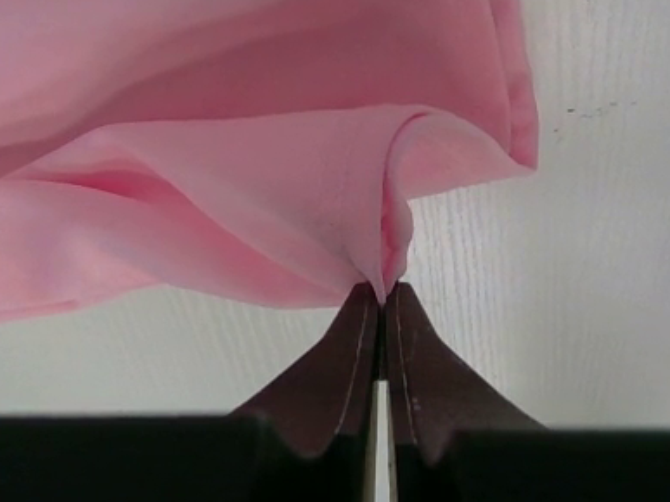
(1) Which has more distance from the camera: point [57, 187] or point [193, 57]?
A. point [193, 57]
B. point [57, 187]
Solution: B
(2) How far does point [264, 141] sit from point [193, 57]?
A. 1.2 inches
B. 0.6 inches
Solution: A
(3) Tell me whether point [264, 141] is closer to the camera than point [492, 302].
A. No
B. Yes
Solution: B
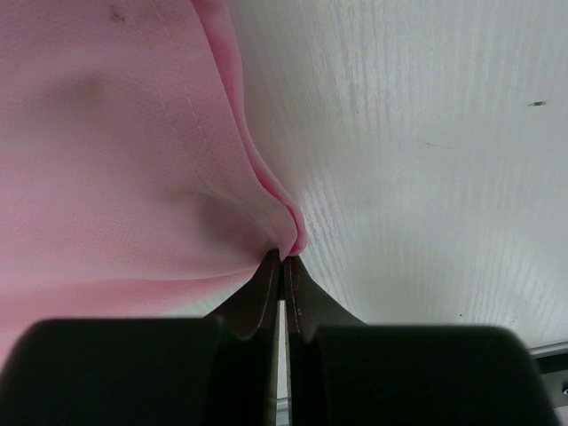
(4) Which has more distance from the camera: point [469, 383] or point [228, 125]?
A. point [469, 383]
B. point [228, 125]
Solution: B
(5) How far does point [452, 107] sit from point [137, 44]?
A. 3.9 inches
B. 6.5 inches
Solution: A
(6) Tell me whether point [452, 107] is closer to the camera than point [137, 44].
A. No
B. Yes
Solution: A
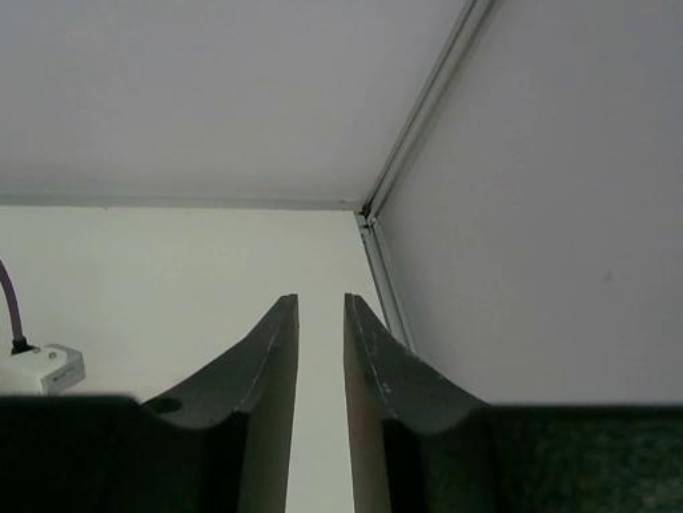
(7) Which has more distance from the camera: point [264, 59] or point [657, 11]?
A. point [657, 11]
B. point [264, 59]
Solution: B
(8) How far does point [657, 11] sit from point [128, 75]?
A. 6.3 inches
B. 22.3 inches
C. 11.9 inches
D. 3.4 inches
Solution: B
